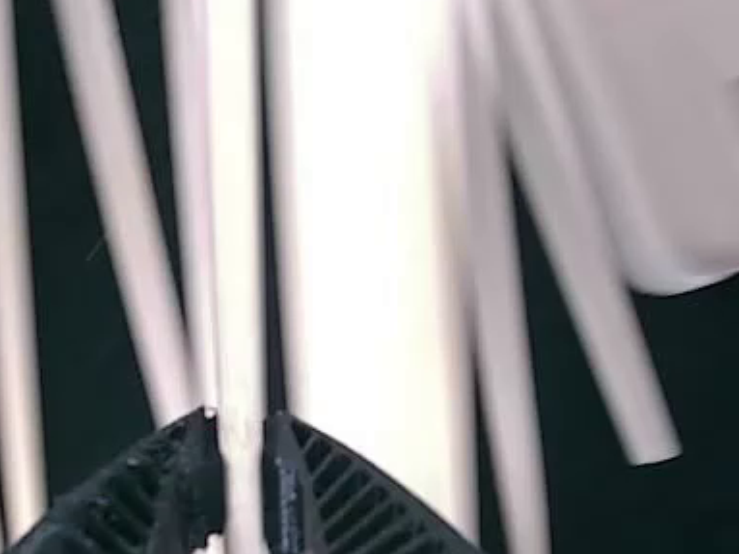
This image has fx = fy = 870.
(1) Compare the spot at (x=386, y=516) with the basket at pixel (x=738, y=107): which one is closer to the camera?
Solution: The spot at (x=386, y=516).
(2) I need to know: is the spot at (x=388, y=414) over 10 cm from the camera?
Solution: Yes.
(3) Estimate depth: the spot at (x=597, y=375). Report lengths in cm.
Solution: 23.2 cm.
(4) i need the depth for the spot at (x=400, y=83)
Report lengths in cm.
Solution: 21.5 cm.
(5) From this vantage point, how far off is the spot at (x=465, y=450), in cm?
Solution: 21.9 cm.
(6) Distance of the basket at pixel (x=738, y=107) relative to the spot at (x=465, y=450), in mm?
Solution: 98 mm.
